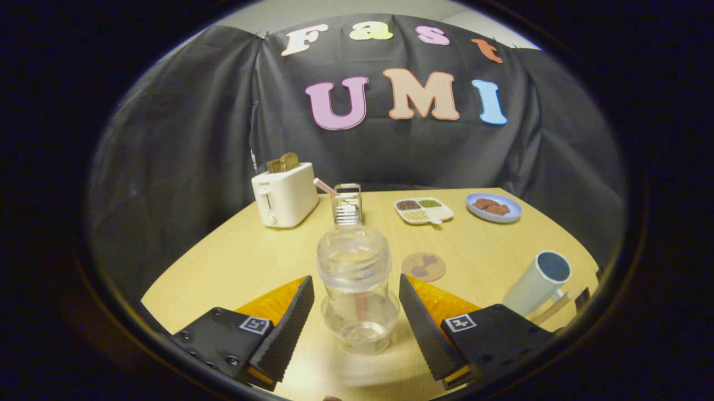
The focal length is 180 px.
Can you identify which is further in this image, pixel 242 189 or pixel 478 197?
pixel 242 189

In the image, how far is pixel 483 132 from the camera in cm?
66.4

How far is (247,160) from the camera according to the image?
0.794 meters

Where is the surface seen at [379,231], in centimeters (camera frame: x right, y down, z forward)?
(4.0, 6.7, 44.0)

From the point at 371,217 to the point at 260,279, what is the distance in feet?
1.105

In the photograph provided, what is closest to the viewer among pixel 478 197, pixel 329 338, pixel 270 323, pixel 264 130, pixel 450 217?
pixel 270 323

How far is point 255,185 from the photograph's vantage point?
419mm

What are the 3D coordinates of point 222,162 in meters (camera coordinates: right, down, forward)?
(-0.683, -0.253, 0.673)

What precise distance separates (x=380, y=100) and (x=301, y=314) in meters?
0.829

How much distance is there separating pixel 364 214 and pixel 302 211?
17.9 cm

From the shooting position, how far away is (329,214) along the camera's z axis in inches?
21.32

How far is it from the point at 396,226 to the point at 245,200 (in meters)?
0.810

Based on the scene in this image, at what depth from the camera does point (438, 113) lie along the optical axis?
0.655m

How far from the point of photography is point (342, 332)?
0.117 metres

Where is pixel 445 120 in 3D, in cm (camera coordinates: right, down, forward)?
(36.8, -44.3, 66.4)

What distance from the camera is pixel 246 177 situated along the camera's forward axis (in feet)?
2.670

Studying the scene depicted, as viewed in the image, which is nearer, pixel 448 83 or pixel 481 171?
pixel 448 83

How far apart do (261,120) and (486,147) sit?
43.99 inches

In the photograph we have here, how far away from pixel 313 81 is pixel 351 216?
737 mm

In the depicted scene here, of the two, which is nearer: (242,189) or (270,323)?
(270,323)

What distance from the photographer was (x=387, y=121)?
0.692m

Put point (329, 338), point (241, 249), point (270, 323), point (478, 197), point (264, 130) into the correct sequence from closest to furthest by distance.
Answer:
1. point (270, 323)
2. point (329, 338)
3. point (241, 249)
4. point (478, 197)
5. point (264, 130)

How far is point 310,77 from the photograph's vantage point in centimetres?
60.9
